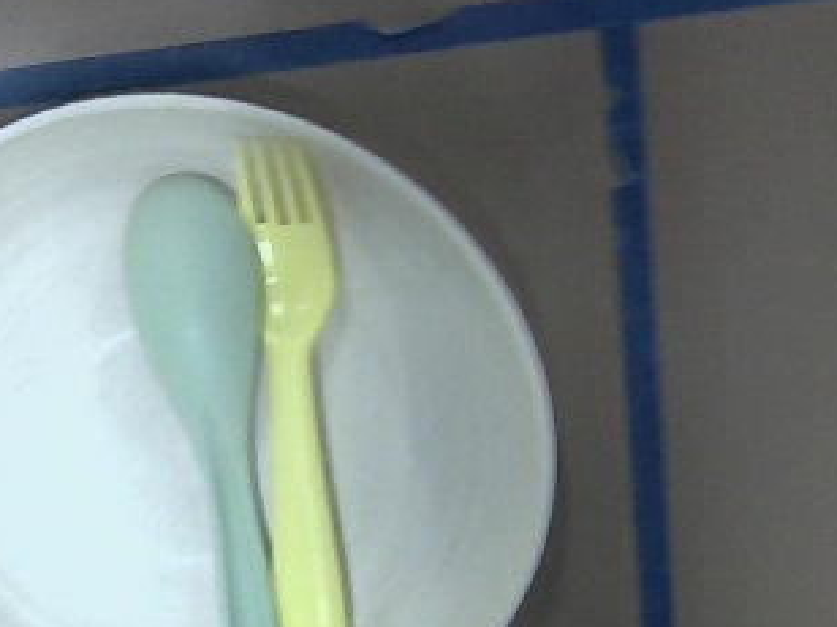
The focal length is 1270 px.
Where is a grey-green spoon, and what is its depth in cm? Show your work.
Location: (197, 278)
Opposite edges: (169, 178), (273, 597)
Size in pixels = √((273 − 169)² + (597 − 178)²) = 432 px
Physical size ≈ 12.1 cm
Distance = focal length × physical size ÷ size in pixels = 1270 × 12.1 ÷ 432 = 35.6 cm
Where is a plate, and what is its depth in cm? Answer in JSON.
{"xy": [9, 495], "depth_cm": 37.0}
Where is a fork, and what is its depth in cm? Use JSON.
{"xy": [281, 196], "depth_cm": 32.7}
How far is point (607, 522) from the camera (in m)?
0.372
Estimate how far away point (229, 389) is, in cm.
33.9
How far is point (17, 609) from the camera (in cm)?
37.9
